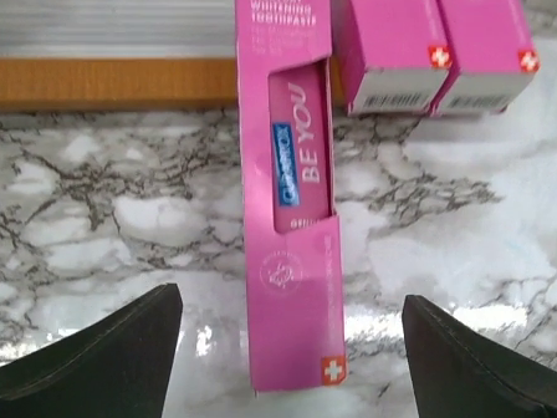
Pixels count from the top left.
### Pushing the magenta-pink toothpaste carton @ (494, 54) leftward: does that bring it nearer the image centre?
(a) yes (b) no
a

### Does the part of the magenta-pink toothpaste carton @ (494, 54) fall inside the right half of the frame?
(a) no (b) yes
b

